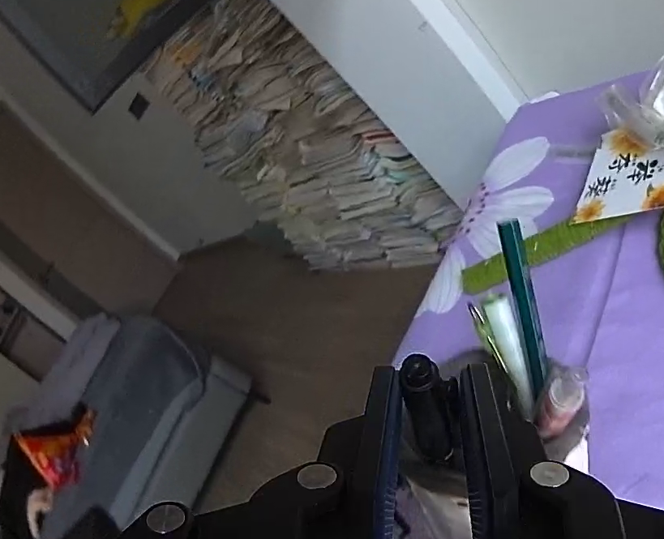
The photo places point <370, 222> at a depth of 1.41 metres.
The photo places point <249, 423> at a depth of 1.61 metres.
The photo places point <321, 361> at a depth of 1.54 metres.
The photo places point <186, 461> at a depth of 1.40 metres.
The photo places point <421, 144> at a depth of 0.89 metres.
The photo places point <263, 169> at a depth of 1.51 metres.
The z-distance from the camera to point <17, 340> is 3.63 metres.
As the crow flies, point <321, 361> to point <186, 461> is 0.53 metres.
